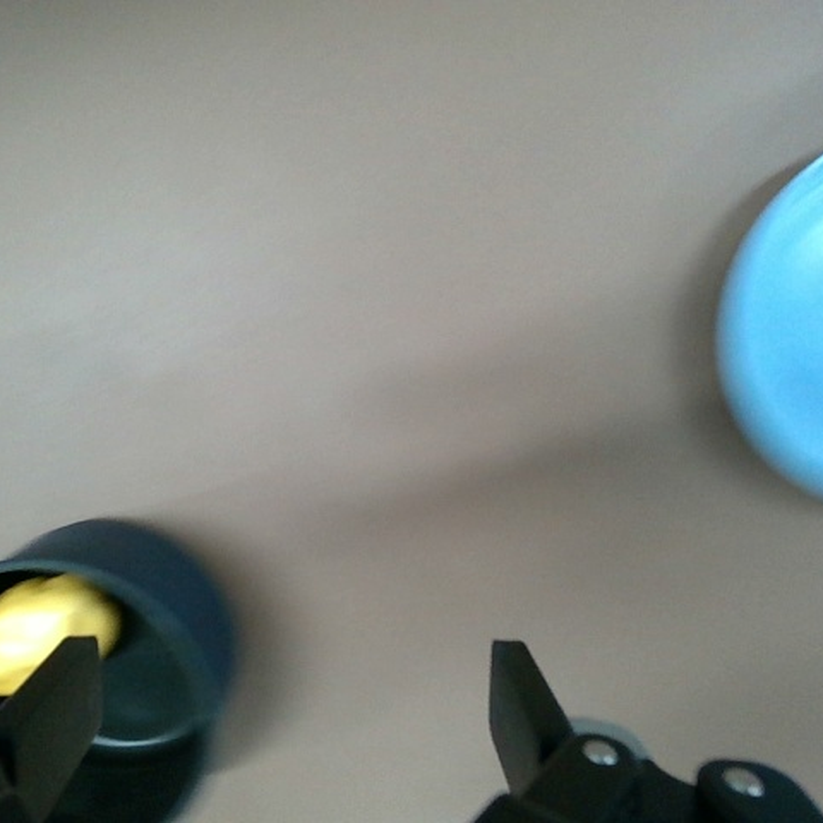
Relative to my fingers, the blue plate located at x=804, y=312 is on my right.
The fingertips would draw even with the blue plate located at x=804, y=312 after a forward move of 195 millimetres.
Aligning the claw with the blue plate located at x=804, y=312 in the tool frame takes 257 millimetres right and 91 millimetres up.
